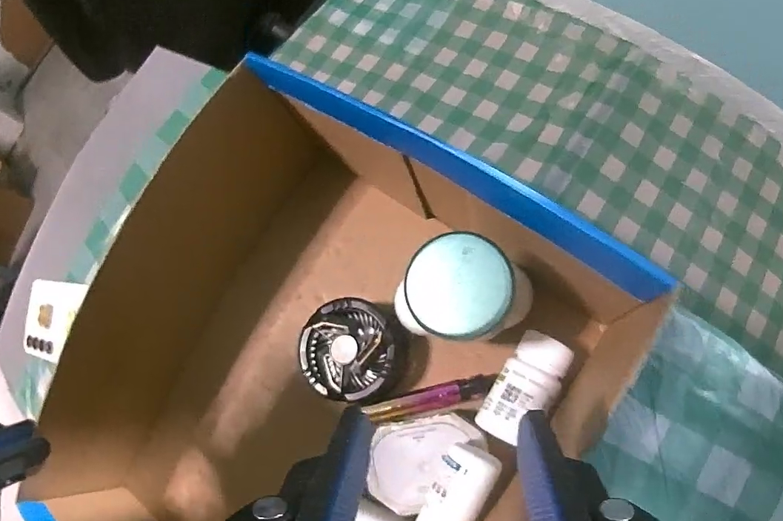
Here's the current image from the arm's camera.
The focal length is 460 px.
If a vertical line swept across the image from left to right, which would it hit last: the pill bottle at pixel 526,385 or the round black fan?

the pill bottle

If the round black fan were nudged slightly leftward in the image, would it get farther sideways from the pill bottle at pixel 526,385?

yes

